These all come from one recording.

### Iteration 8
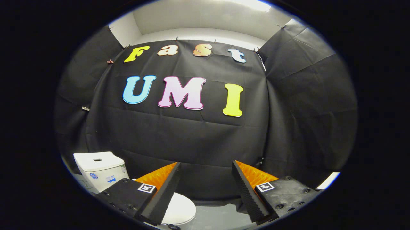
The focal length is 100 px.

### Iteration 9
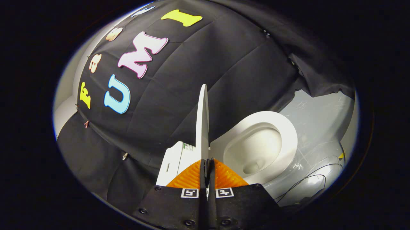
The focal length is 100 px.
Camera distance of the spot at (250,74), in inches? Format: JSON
{"answer_in": 22.5}

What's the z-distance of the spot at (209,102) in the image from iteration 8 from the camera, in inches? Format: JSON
{"answer_in": 31.2}

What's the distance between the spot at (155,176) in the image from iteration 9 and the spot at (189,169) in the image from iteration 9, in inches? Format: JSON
{"answer_in": 45.8}

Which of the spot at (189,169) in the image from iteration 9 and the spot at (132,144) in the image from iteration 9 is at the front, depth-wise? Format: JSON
{"answer": "spot at (189,169) in the image from iteration 9"}

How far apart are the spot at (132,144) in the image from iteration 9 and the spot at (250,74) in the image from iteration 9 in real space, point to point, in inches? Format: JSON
{"answer_in": 49.0}

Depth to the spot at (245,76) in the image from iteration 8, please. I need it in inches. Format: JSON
{"answer_in": 34.7}

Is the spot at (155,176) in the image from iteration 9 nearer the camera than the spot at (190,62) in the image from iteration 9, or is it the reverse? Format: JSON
{"answer": "spot at (190,62) in the image from iteration 9"}

